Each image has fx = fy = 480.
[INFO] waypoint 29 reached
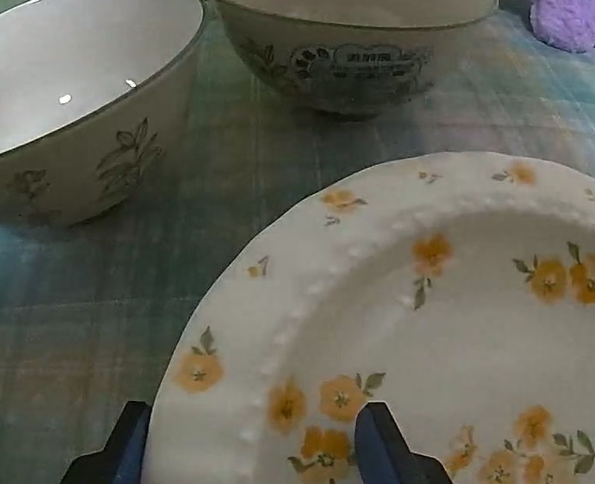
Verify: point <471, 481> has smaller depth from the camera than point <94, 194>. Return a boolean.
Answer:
true
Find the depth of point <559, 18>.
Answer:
27cm, roughly.
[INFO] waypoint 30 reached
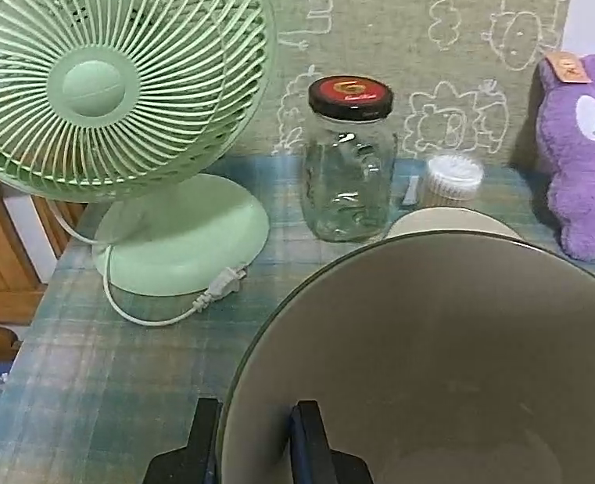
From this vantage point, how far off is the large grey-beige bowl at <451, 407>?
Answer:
That's 14cm.
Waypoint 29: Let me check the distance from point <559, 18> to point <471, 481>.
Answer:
Estimated: 30cm.
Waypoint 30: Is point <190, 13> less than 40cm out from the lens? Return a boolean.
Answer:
true
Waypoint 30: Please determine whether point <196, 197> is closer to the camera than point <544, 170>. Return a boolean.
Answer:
true
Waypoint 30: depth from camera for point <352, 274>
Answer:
It's 12cm away.
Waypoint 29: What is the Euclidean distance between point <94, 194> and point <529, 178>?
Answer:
It comes to 14cm.
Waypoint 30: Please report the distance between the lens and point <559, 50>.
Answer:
46cm.
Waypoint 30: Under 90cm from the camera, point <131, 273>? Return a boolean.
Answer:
true
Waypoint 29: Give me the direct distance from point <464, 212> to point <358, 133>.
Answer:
Best guess: 9cm.
